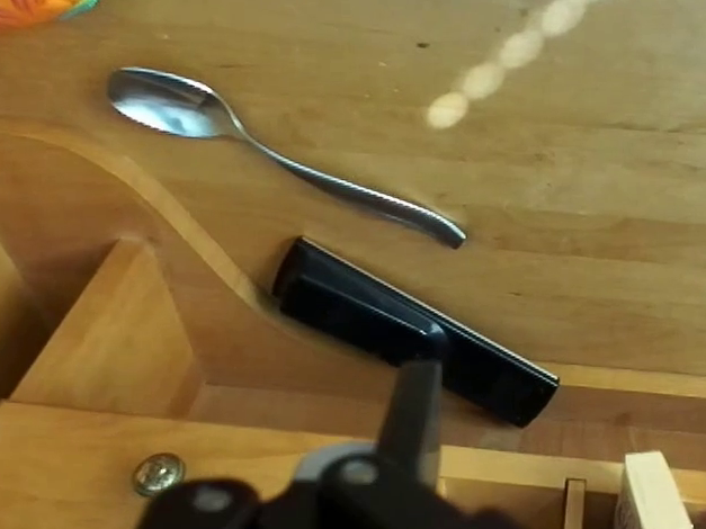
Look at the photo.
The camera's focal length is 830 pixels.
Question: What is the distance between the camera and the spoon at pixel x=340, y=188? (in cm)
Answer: 48.9

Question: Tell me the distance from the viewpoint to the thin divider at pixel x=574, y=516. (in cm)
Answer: 35.9

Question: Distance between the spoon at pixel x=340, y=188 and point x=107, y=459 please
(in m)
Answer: 0.192

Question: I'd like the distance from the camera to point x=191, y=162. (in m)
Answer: 0.509

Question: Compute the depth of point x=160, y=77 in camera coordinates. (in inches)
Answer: 18.3

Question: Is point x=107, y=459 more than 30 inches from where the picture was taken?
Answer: no

